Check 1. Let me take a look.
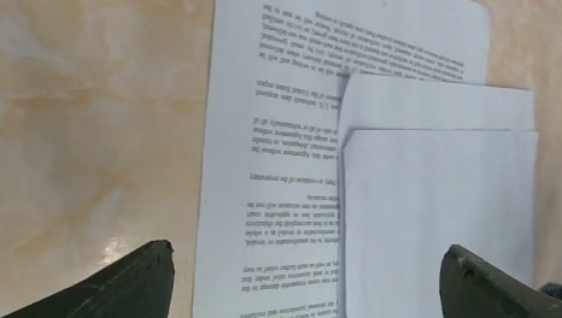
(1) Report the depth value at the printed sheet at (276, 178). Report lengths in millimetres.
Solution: 246
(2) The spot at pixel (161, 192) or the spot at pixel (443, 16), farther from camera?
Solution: spot at pixel (443, 16)
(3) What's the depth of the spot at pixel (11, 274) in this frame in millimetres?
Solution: 179
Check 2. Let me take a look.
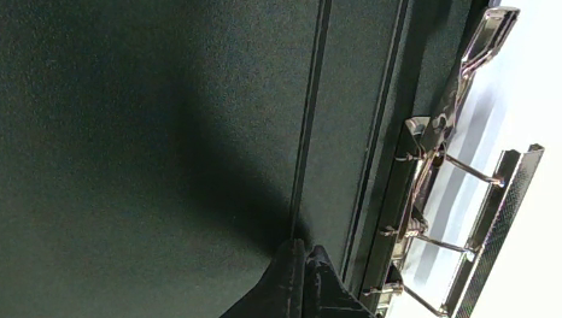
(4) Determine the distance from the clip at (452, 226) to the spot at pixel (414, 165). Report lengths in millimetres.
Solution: 37
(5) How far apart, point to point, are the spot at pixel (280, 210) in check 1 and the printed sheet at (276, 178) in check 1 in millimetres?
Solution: 15
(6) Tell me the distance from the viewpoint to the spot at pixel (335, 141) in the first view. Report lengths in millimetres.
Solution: 269
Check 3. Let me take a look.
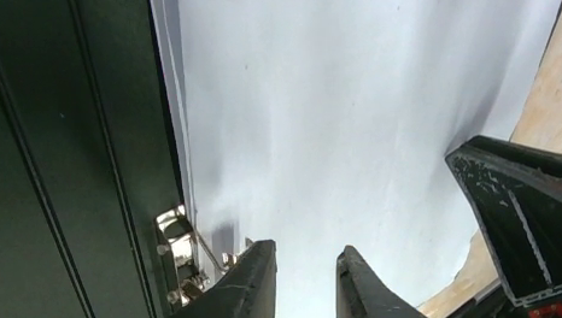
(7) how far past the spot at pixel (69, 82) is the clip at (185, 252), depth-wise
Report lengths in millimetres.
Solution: 54
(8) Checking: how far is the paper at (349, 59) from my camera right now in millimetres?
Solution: 182
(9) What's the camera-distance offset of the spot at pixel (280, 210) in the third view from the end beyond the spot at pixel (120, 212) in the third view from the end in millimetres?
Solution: 46
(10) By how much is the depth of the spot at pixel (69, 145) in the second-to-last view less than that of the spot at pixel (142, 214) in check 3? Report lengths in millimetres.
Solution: 53
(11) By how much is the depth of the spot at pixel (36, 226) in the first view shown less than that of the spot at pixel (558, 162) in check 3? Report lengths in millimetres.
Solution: 53
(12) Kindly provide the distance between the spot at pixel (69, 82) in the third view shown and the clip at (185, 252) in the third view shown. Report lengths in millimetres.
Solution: 76
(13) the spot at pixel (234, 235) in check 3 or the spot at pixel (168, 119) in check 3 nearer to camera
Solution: spot at pixel (168, 119) in check 3
